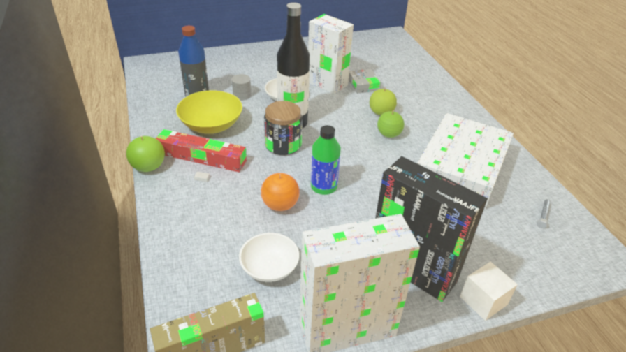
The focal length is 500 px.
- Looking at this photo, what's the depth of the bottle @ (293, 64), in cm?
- About 112.3 cm
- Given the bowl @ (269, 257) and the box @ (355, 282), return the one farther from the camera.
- The bowl
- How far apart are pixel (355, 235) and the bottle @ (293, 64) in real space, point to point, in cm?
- About 55.5 cm
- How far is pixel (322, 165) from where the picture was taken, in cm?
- About 102.0 cm
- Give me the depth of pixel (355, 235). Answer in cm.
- About 68.8 cm
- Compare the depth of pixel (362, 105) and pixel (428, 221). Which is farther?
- Pixel (362, 105)
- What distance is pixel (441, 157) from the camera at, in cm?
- About 108.4 cm
